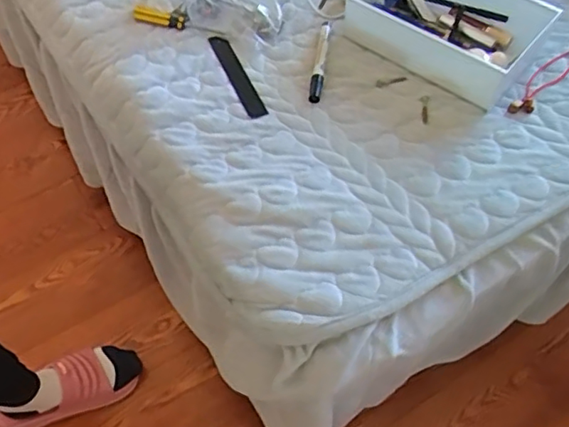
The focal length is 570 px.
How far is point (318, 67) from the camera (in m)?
0.696
